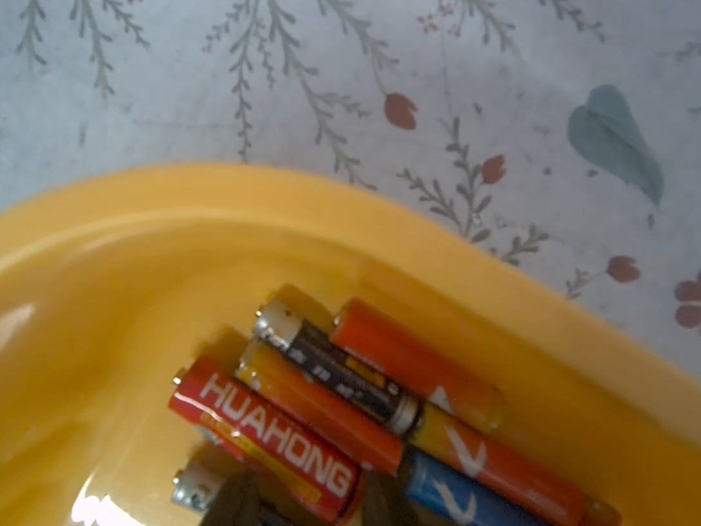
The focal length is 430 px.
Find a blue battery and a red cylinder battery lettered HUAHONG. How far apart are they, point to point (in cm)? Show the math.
Blue battery: pixel (485, 512), depth ≈ 9.7 cm
Red cylinder battery lettered HUAHONG: pixel (270, 442), depth ≈ 9.6 cm
Gap across the image ≈ 5.1 cm
Depth gap = 9.7 - 9.6 = 0.1 cm
Straight-line distance = √(gap across the image² + depth gap²) = √(5.1² + 0.1²) = 5.1 cm
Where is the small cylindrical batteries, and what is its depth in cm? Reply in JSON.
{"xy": [368, 437], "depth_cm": 9.7}
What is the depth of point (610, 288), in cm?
11.4
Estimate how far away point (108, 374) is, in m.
0.10
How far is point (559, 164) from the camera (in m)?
0.11
